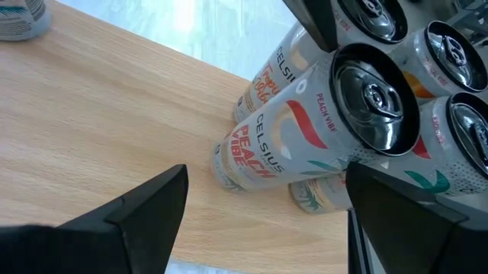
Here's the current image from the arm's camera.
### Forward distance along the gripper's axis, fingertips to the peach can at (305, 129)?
The peach can at (305, 129): 0.026 metres.

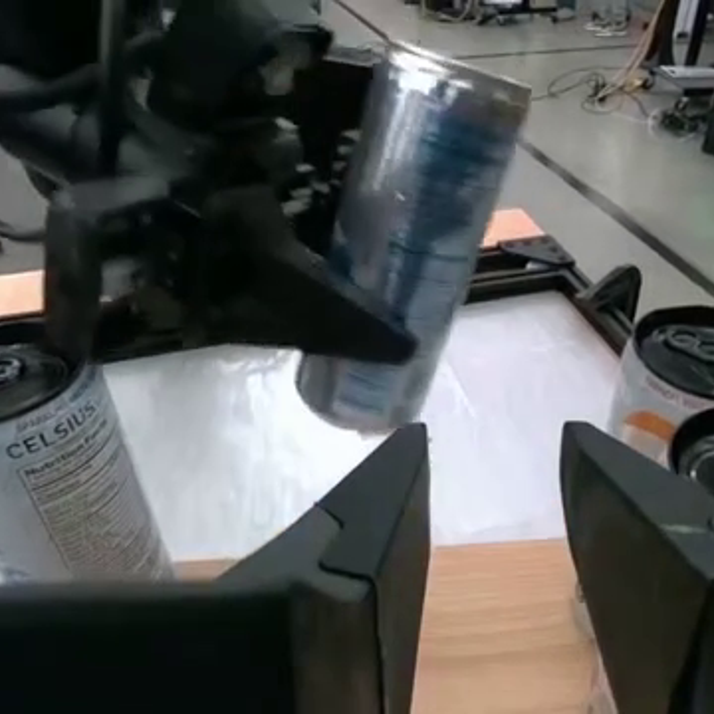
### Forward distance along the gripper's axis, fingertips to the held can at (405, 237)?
The held can at (405, 237): 0.114 metres.

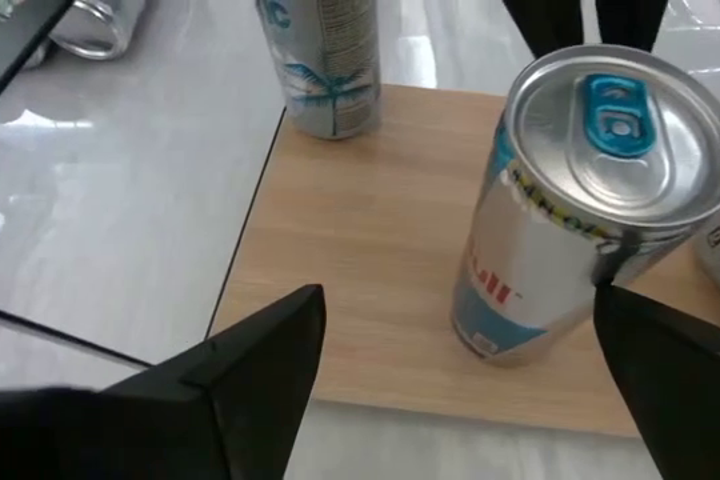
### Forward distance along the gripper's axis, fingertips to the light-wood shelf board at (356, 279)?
The light-wood shelf board at (356, 279): 0.104 metres.

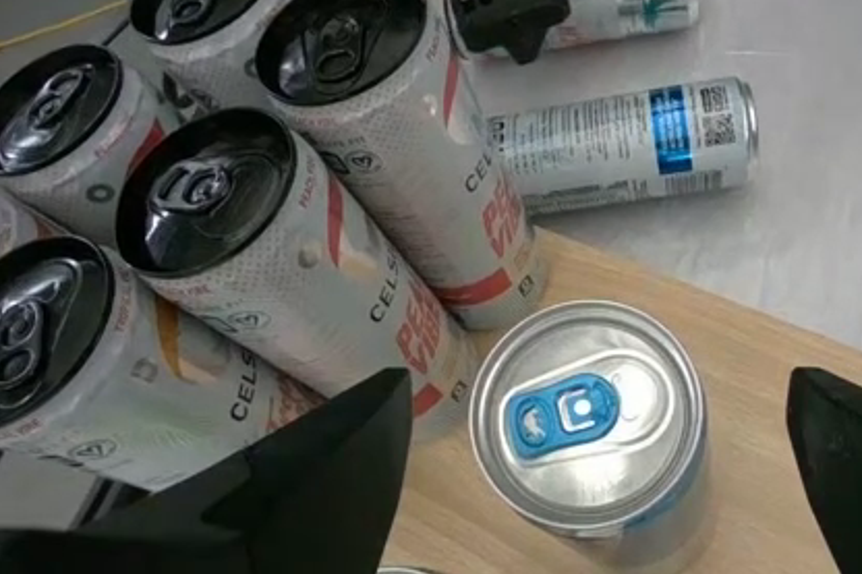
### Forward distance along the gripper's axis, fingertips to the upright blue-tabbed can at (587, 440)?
The upright blue-tabbed can at (587, 440): 0.026 metres.

